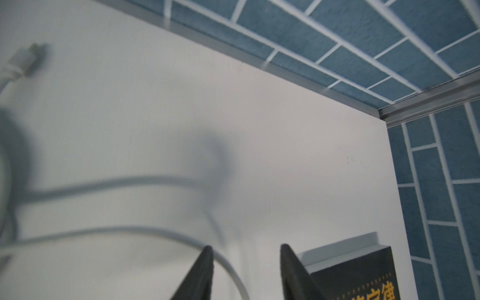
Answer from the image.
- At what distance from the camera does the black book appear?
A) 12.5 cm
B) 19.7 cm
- B) 19.7 cm
